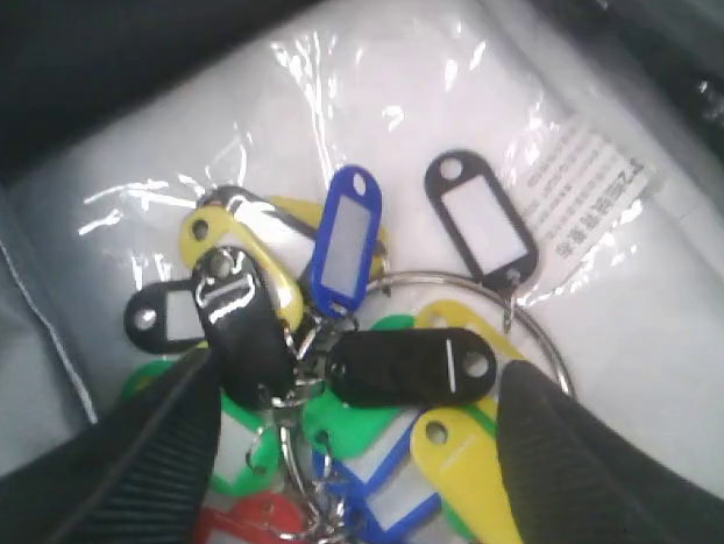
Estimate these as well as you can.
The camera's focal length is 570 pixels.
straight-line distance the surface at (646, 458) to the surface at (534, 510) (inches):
1
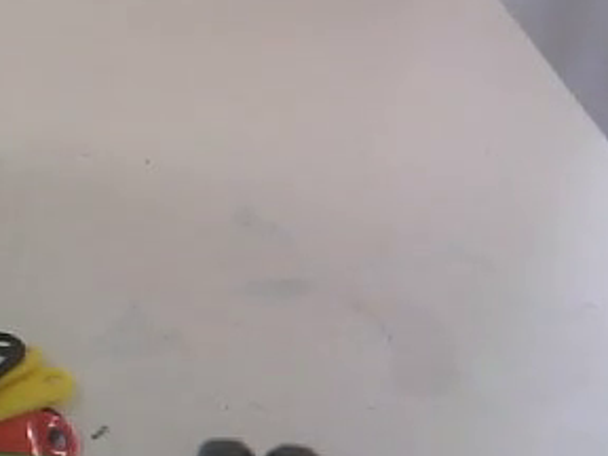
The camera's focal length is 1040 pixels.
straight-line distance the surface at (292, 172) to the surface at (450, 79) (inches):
6
